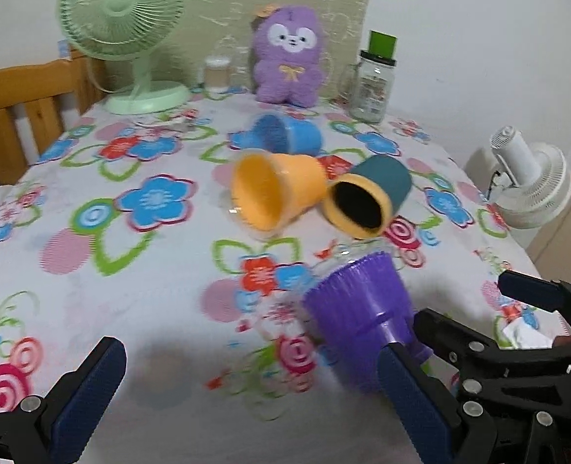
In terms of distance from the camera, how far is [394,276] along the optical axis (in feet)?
0.56

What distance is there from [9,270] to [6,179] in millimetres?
727

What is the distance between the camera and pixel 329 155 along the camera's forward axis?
16.15 inches

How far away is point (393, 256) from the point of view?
0.923 feet

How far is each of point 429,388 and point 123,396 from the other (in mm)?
169

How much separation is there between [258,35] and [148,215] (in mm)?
446

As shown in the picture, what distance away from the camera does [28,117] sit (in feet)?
1.68

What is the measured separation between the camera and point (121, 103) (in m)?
0.46

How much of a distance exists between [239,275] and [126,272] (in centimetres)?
9.3

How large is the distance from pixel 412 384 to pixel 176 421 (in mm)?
136

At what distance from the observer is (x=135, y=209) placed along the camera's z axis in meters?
0.27

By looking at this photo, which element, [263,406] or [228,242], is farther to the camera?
[228,242]

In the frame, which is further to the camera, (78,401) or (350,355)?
(350,355)

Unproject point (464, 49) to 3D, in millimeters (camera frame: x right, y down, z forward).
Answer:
(478, -475, 576)

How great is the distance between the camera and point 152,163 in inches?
13.44

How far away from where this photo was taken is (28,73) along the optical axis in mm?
433

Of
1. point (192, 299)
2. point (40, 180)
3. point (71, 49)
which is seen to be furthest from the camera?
point (71, 49)

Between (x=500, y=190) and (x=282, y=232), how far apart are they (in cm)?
72.7

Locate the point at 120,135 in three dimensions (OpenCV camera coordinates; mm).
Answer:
(-244, -152, 394)

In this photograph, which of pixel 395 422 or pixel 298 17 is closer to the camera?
pixel 395 422

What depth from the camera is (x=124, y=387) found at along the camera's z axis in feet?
0.49

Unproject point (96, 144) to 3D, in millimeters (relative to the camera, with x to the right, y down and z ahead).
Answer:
(-273, -136, 370)

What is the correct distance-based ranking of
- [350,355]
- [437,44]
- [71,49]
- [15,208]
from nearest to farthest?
[350,355], [15,208], [71,49], [437,44]
